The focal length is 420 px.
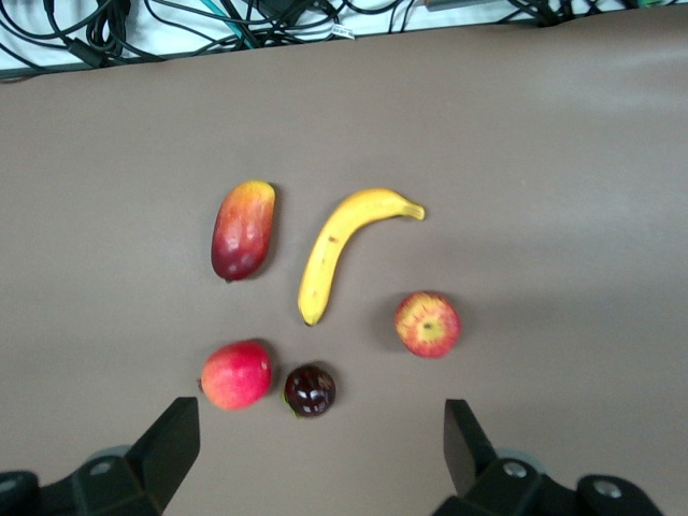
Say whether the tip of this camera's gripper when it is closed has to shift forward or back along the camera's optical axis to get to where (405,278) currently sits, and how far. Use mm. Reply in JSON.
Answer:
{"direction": "forward", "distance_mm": 345}

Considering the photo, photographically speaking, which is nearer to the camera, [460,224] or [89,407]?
[460,224]

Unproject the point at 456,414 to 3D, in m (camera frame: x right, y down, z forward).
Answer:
(0.036, 0.050, 0.136)

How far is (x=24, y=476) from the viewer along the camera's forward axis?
9.9 centimetres

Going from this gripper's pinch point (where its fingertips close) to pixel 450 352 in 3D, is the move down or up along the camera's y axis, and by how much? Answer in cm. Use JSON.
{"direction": "down", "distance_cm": 4.7}

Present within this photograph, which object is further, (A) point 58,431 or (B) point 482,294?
(A) point 58,431

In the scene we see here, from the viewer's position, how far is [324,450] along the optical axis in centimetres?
52.3

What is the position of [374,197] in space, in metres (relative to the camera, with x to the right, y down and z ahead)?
(0.031, -0.075, 0.478)

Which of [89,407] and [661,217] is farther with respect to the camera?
[89,407]

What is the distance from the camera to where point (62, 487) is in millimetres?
103

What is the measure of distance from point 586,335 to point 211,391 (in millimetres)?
443

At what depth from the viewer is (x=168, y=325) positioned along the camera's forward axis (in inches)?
20.91

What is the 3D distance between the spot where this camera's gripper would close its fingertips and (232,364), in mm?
327

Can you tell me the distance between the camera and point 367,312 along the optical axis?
0.514 meters

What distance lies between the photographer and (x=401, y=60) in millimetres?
502

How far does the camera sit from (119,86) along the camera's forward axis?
1.725 feet

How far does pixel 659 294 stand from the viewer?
0.488m

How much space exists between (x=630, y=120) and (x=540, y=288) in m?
0.223

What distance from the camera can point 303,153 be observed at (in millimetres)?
513

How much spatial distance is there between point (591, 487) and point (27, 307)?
0.653 m

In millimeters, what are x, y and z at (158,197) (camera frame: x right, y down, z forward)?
(-240, -83, 526)

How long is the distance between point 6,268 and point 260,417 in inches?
15.23

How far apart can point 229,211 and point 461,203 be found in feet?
0.894

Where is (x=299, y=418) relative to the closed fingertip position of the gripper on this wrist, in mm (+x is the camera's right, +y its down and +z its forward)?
(-50, 135, 360)

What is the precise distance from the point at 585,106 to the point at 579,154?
2.21 inches
